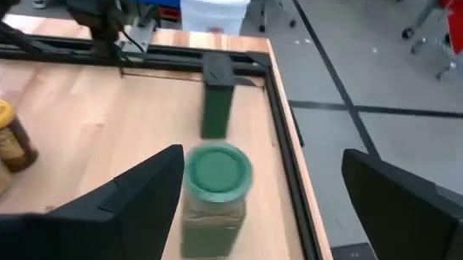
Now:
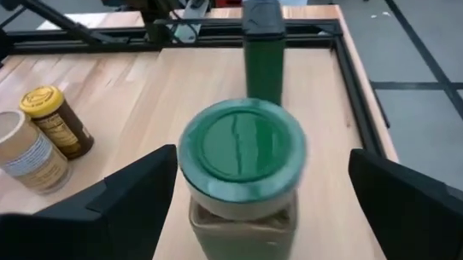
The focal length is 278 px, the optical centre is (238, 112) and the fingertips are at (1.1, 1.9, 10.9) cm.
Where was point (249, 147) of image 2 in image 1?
[222, 172]
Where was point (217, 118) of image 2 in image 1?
[202, 154]
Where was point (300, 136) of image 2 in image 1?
[249, 166]
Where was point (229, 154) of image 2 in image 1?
[212, 176]
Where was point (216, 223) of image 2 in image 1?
[199, 217]
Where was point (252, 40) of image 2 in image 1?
[211, 89]
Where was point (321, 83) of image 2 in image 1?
[253, 111]
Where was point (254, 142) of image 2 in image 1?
[225, 169]
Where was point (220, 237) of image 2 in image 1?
[198, 226]
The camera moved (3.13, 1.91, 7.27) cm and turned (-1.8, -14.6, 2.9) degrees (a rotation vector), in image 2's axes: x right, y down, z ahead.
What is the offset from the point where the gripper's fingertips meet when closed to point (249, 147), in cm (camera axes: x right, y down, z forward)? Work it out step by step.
Match in image 1: (222, 172)
Lens distortion: small
Without the rotation = (222, 172) rotated by (1.8, 14.6, -2.9) degrees = (296, 163)
Shift in x = 296 − 249 = 47 px
Pixels from centre = 296 − 238 = 58 px
Depth = (focal length × move right − pixels from centre × move ahead) / shift = (278 × 3.13 − 58 × 7.27) / 47 = (870.14 − 421.66) / 47 = 448.48 / 47 = 9.5 cm
Right of the camera = (x − centre x) × depth / focal length = (249 − 238) × 9.5 / 278 = 0.4 cm
Down from the camera = (y − centre y) × depth / focal length = (147 − 112) × 9.5 / 278 = 1.2 cm
Offset = (right, down, depth) − fingertips = (0.4, 1.2, 9.5) − (1.1, 1.9, 10.9) = (-0.7, -0.7, -1.4) cm
Would the fingertips close on that exact spot? maybe
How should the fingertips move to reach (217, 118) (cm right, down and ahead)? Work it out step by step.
Match in image 1: (202, 154)
Lens distortion: small
Without the rotation = (202, 154) rotated by (1.8, 14.6, -2.9) degrees = (275, 145)
Shift in x = 275 − 217 = 58 px
Pixels from centre = 275 − 238 = 37 px
Depth = (focal length × move right − pixels from centre × move ahead) / shift = (278 × 3.13 − 37 × 7.27) / 58 = (870.14 − 268.99) / 58 = 601.15 / 58 = 10.4 cm
Right of the camera = (x − centre x) × depth / focal length = (217 − 238) × 10.4 / 278 = -0.8 cm
Down from the camera = (y − centre y) × depth / focal length = (118 − 112) × 10.4 / 278 = 0.2 cm
Offset = (right, down, depth) − fingertips = (-0.8, 0.2, 10.4) − (1.1, 1.9, 10.9) = (-1.9, -1.7, -0.5) cm
Would the fingertips close on that exact spot? maybe
